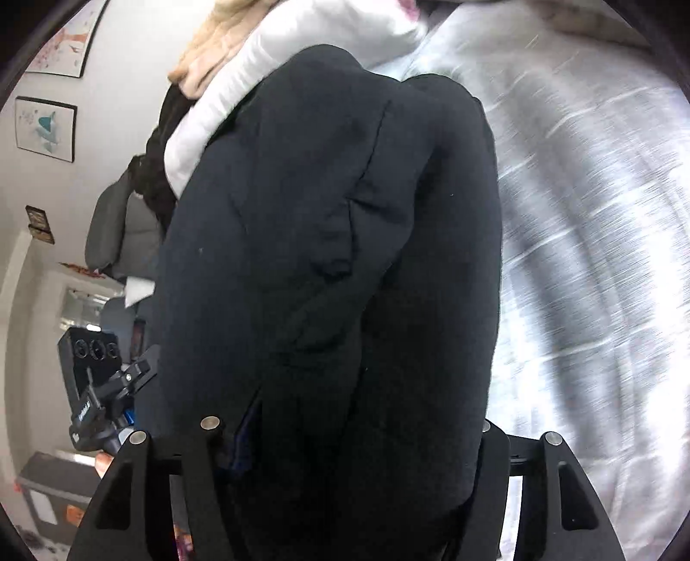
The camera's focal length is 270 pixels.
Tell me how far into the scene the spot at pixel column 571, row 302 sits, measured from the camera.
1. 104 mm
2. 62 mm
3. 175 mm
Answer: 1
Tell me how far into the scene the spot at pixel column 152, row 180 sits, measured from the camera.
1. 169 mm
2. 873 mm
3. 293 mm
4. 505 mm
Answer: 2
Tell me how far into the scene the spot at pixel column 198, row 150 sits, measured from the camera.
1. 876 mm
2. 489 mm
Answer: 2
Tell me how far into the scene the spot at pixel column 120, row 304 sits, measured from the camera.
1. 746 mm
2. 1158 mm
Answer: 2
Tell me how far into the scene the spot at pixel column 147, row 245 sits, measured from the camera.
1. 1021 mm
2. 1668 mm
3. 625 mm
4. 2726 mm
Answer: 1
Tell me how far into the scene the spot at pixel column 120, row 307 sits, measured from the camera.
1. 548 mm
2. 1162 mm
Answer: 2
